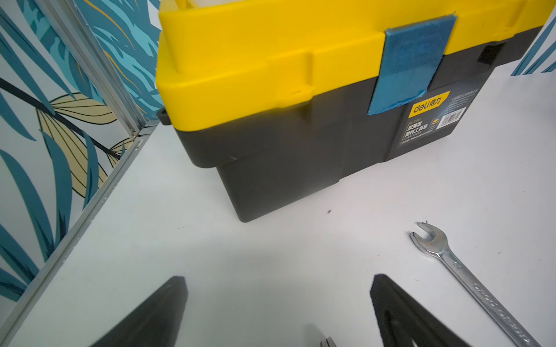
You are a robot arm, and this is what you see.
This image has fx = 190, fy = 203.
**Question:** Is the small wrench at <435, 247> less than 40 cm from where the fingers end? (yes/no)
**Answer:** yes

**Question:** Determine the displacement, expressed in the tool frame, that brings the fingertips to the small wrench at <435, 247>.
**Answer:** right by 14.8 cm, down by 5.4 cm and forward by 7.0 cm

